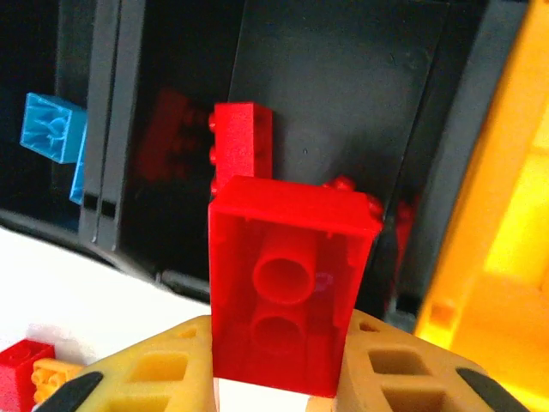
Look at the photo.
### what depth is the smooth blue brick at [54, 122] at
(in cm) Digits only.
20.3

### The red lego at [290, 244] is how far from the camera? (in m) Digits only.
0.066

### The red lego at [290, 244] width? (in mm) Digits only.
30

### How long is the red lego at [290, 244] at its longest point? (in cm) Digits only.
4.6

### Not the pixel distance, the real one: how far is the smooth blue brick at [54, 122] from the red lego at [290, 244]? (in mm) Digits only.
201

